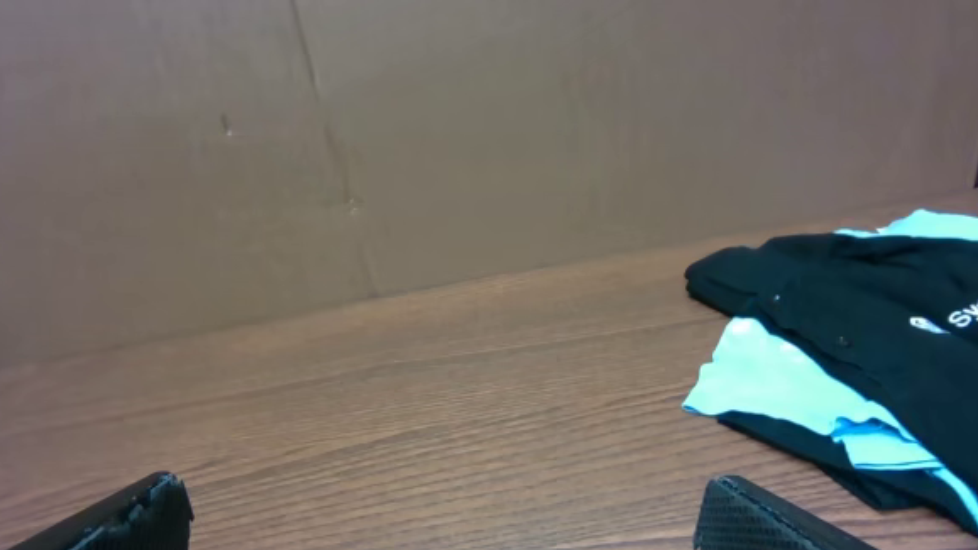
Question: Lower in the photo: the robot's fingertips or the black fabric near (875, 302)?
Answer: The robot's fingertips.

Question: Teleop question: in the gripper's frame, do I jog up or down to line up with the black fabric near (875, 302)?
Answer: Down.

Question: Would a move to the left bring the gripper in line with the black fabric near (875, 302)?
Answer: no

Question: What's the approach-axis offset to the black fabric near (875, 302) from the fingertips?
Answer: About 11.2 in.

